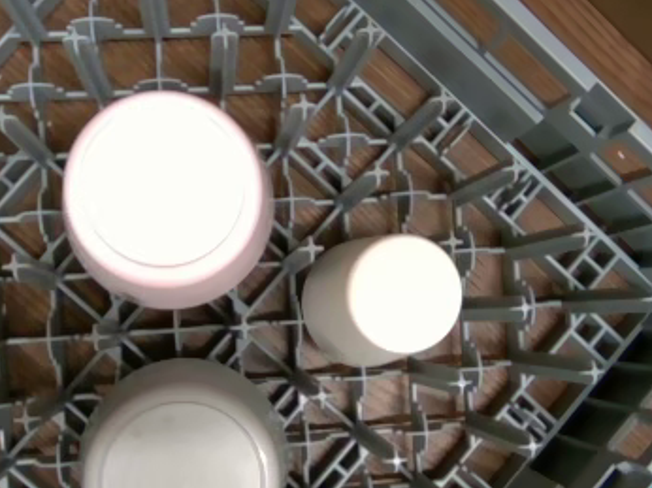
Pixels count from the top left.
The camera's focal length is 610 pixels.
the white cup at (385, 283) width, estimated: 5.9 cm
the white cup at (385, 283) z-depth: 29.0 cm
